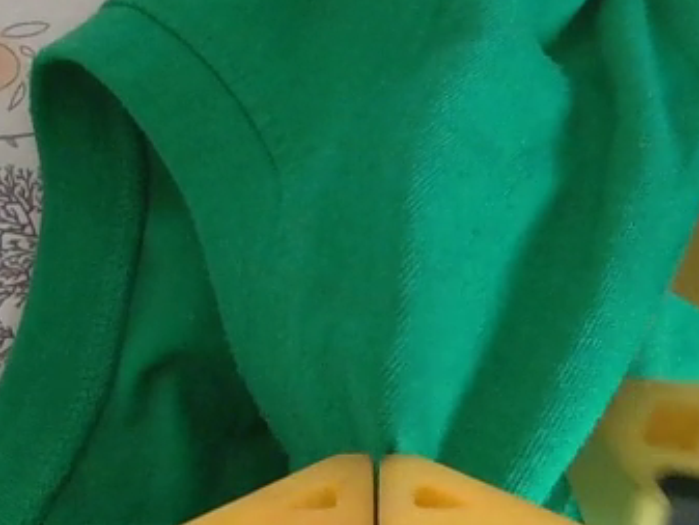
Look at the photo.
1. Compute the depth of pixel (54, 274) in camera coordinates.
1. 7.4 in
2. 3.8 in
1
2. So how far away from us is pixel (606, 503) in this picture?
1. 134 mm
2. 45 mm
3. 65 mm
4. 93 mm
1
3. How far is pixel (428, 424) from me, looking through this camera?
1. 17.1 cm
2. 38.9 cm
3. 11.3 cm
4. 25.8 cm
3
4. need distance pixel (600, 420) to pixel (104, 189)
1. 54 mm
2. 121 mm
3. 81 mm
2
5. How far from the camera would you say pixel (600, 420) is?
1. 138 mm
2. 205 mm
1
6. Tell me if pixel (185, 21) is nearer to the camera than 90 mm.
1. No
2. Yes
1
